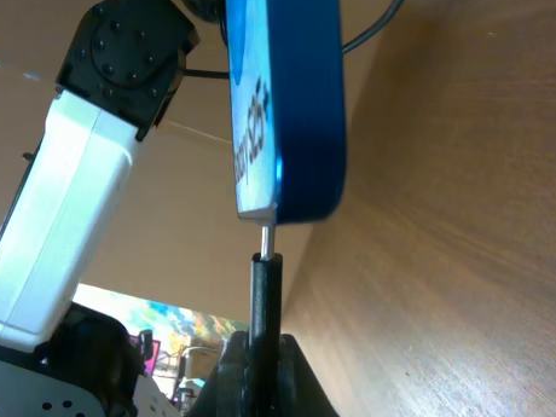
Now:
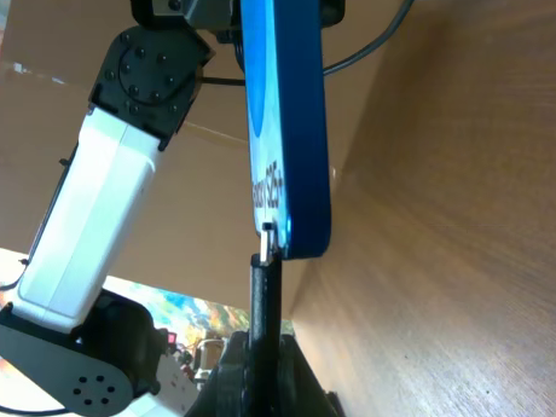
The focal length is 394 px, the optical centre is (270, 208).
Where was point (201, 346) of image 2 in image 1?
[185, 354]
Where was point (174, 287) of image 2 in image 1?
[158, 297]
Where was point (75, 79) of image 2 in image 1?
[46, 72]
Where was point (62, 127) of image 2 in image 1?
[31, 124]
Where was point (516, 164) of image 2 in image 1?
[528, 166]
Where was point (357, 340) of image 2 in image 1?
[352, 353]
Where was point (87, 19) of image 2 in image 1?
[63, 12]
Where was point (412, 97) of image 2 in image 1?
[408, 96]
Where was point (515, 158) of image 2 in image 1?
[527, 160]
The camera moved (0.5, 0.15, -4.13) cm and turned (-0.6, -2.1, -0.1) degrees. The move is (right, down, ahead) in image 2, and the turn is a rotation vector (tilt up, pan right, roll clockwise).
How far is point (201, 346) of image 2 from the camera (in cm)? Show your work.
Match in image 1: (185, 354)
Lens distortion: small
Corrected for the turn = (185, 354) rotated by (0.6, 2.1, 0.1) degrees = (200, 348)
Parallax in y = 348 − 346 = 2 px, too small to triangulate
Depth by eye ≈ 252.6 cm
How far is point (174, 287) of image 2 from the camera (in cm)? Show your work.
Match in image 1: (158, 297)
Lens distortion: small
Corrected for the turn = (158, 297) rotated by (0.6, 2.1, 0.1) degrees = (174, 292)
Parallax in y = 292 − 287 = 5 px, too small to triangulate
Depth by eye ≈ 94.7 cm
